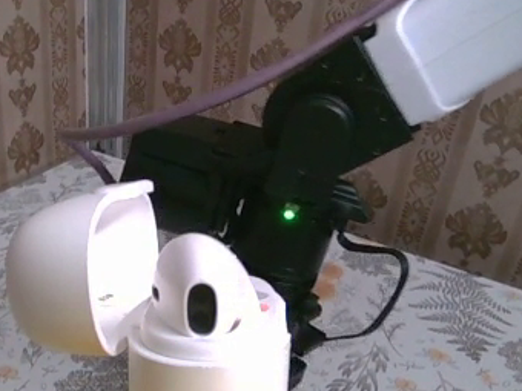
With x increasing rightward, is the step dx from the lid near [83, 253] to the image centre positive? -> yes
After spinning the image a half circle, would the lid lie right or left of centre? -> right
